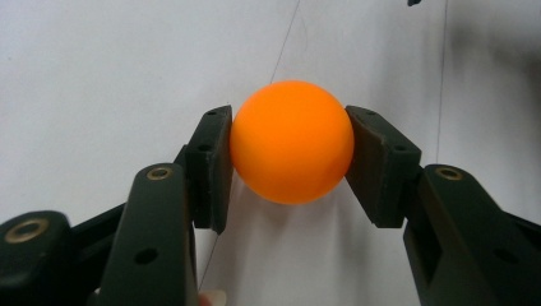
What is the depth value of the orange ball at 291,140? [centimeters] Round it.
7 cm
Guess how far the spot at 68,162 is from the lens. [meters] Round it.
0.11 m
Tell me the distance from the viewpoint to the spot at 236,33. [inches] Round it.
6 in
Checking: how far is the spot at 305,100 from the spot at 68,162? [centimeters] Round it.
10 cm
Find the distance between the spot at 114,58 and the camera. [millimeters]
132 mm
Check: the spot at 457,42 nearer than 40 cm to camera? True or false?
true
